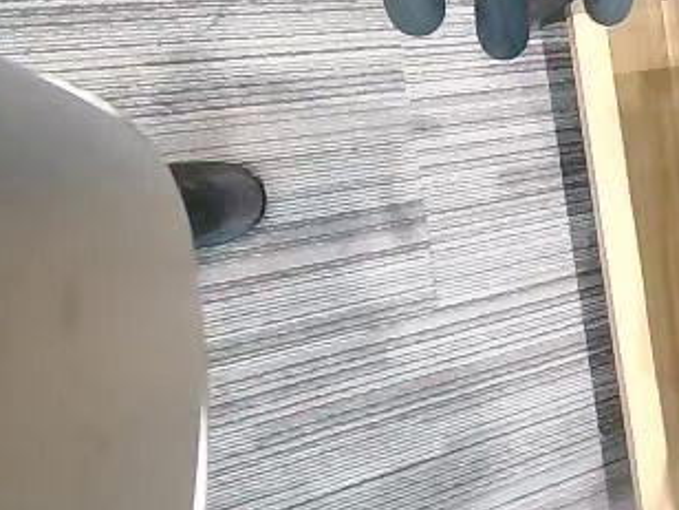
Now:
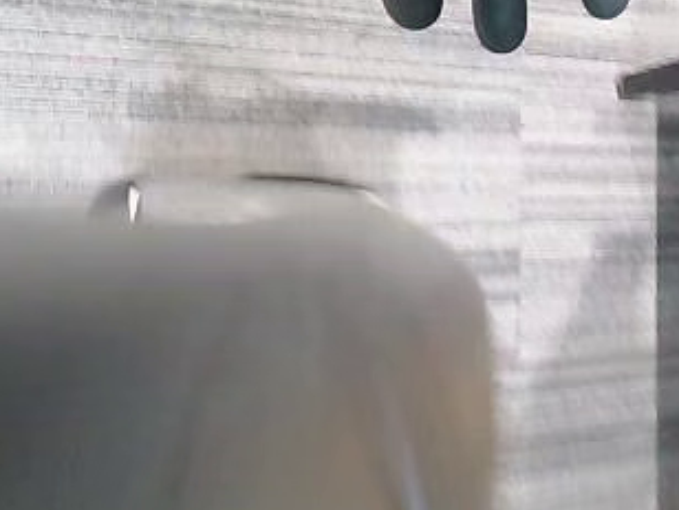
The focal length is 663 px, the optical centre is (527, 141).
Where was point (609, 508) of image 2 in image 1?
[548, 425]
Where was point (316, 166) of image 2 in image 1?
[194, 151]
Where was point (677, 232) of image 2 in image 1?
[578, 158]
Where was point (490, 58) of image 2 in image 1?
[357, 17]
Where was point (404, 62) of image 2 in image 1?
[268, 35]
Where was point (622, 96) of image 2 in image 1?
hidden
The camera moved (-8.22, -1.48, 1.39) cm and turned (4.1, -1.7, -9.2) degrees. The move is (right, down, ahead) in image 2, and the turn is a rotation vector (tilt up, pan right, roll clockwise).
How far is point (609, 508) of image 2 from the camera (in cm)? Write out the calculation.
Same point in image 1: (548, 425)
Lens distortion: small
Without the rotation = (548, 425) rotated by (-4.1, 1.7, 9.2) degrees = (518, 484)
Disparity in x = 518 - 609 = -91 px
Pixels from centre = 518 - 527 = -9 px
Depth = (focal length × move right - pixels from centre × move ahead) / disparity = (663 × (-8.22) - (-9) × 1.39) / (-91) = (-5449.86 - (-12.51)) / (-91) = -5437.35 / (-91) = 59.8 cm
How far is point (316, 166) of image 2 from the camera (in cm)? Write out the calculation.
Same point in image 1: (194, 151)
Lens distortion: small
Without the rotation = (194, 151) rotated by (-4.1, 1.7, 9.2) degrees = (217, 147)
Disparity in x = 217 - 316 = -99 px
Pixels from centre = 217 - 527 = -310 px
Depth = (focal length × move right - pixels from centre × move ahead) / disparity = (663 × (-8.22) - (-310) × 1.39) / (-99) = (-5449.86 - (-430.9)) / (-99) = -5018.96 / (-99) = 50.7 cm
